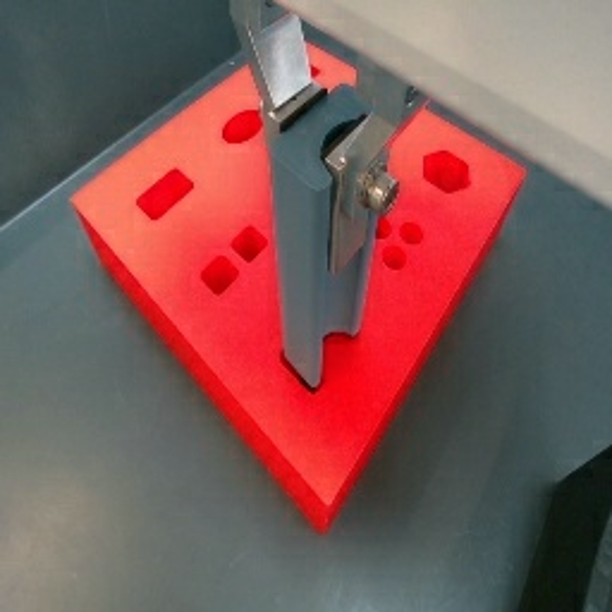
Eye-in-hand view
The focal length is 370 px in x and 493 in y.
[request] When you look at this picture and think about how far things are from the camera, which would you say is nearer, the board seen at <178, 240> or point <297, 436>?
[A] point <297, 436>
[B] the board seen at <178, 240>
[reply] A
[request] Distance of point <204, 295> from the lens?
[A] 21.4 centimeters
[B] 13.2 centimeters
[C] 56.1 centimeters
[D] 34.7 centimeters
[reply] A
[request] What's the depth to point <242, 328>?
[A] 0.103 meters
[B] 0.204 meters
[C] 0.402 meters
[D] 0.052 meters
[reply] B
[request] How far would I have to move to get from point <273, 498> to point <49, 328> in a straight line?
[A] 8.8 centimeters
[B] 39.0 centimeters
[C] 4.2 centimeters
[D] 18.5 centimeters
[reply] D
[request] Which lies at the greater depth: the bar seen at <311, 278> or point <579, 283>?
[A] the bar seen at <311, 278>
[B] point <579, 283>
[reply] B
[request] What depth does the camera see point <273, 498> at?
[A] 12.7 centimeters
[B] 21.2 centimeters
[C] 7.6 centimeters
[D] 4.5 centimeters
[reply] B
